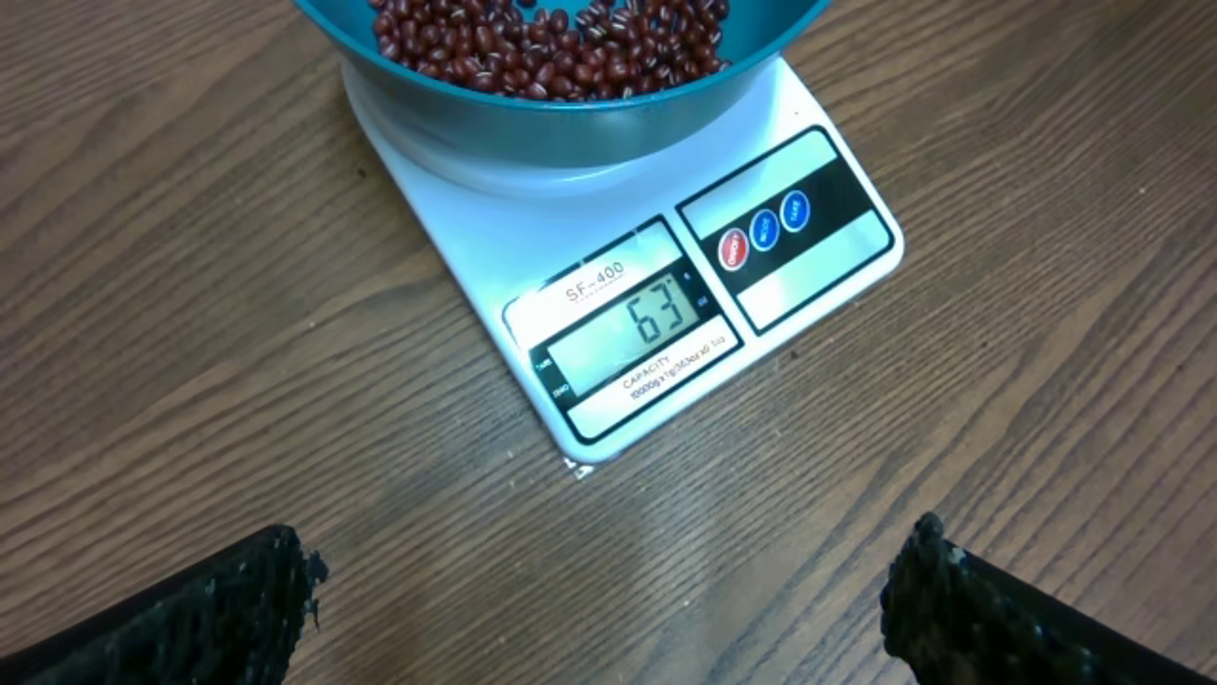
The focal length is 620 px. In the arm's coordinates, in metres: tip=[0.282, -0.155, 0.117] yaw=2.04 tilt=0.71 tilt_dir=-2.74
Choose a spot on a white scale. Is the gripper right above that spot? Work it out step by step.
White scale: at (643, 267)
Spot straight below the gripper: (587, 530)
Gap right in the picture ≈ 0.018 m
Gap up in the picture ≈ 0.091 m
Picture right, in the arm's axes = (cos(yaw), sin(yaw)) = (cos(2.04), sin(2.04)) = (-0.452, 0.892)
Picture up, in the arm's axes = (-sin(yaw), cos(yaw)) = (-0.892, -0.452)
Move = gap right × picture right + gap up × picture up = 0.018 × (-0.452, 0.892) + 0.091 × (-0.892, -0.452) = (-0.089, -0.025) m
New position = tip + move = (0.282, -0.155) + (-0.089, -0.025) = (0.193, -0.180) m
Length of the move = √((-0.089)² + (-0.025)²) = 0.092 m
Lined up (within 0.02 m)? 0.092 ≥ 0.02, so no
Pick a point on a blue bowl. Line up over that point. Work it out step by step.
Blue bowl: at (552, 134)
Spot straight below the gripper: (587, 530)
Gap right in the picture ≈ -0.012 m
Gap up in the picture ≈ 0.099 m
Picture right, in the arm's axes = (cos(yaw), sin(yaw)) = (cos(2.04), sin(2.04)) = (-0.452, 0.892)
Picture up, in the arm's axes = (-sin(yaw), cos(yaw)) = (-0.892, -0.452)
Move = gap right × picture right + gap up × picture up = -0.012 × (-0.452, 0.892) + 0.099 × (-0.892, -0.452) = (-0.083, -0.055) m
New position = tip + move = (0.282, -0.155) + (-0.083, -0.055) = (0.199, -0.210) m
Length of the move = √((-0.083)² + (-0.055)²) = 0.100 m
Lined up to begin with (within 0.02 m)? 0.100 ≥ 0.02, so no
